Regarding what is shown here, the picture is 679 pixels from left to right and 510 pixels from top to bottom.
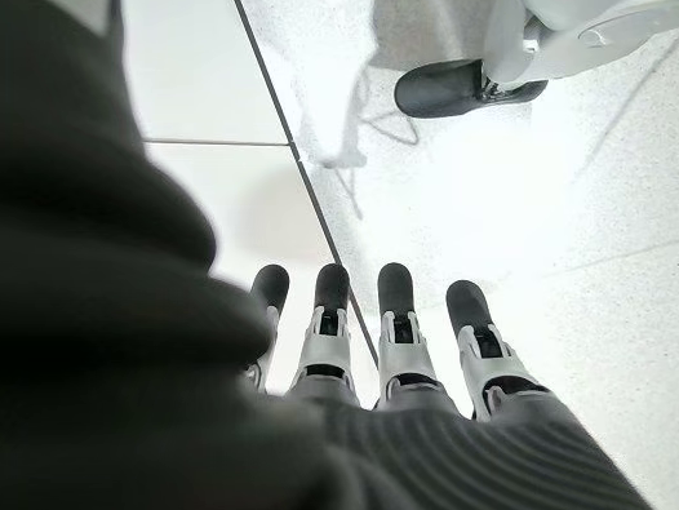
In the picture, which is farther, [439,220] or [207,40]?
[439,220]

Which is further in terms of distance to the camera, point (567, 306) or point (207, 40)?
point (567, 306)

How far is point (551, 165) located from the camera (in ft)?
1.765

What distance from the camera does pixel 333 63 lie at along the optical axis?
1.865 feet

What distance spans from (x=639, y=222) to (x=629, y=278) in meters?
0.076

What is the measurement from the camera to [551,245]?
0.556 metres

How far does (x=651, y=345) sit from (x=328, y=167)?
52.7cm

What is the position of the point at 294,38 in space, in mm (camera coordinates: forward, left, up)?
(572, 65, 315)

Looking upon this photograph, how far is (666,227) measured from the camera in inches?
20.59

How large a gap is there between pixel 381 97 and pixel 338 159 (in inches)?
4.11

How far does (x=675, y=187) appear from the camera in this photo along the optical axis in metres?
0.511

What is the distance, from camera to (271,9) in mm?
569

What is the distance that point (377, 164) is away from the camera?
58.1 cm

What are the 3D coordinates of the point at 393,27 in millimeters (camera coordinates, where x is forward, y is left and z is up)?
(545, -73, 311)

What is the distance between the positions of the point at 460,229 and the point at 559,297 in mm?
172

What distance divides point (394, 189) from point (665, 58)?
35.8 centimetres

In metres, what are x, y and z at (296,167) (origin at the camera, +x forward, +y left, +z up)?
(0.505, 0.057, 0.114)

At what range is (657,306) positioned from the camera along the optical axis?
1.774 ft

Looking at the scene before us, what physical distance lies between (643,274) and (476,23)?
1.329 feet

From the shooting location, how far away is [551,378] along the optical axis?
0.584m
